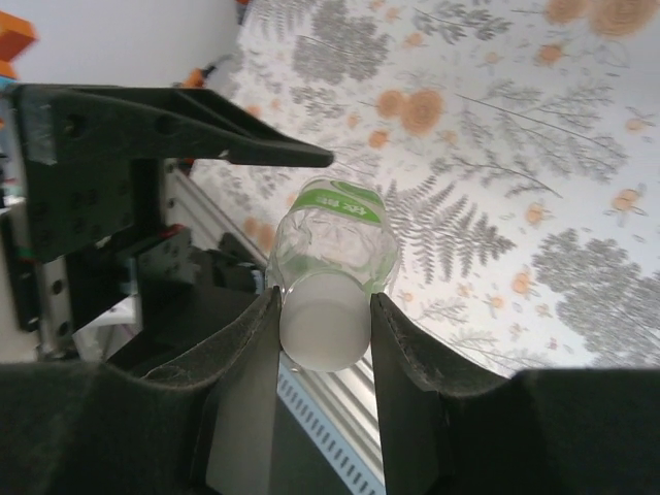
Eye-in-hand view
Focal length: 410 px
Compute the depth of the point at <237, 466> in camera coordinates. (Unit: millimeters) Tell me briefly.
The point at <237, 466> is at a depth of 75 millimeters.
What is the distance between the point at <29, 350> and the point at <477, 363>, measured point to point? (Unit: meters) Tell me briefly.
Taking depth into account, the point at <29, 350> and the point at <477, 363> are 0.329 meters apart.
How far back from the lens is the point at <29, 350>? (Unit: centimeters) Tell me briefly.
Measured from the camera, the point at <29, 350> is 16.9 centimeters away.
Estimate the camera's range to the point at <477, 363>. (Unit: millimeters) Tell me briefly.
Relative to the camera, the point at <477, 363> sits at a depth of 363 millimeters.
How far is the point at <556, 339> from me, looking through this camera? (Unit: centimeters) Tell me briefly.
The z-distance from the camera to the point at <556, 339> is 32.2 centimeters.
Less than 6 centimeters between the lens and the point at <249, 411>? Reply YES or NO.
NO
